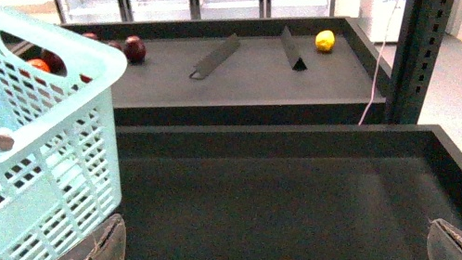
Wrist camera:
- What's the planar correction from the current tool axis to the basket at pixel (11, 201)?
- It's 201 mm left and 118 mm down in the gripper's frame.
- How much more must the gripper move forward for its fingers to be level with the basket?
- About 161 mm along the axis.
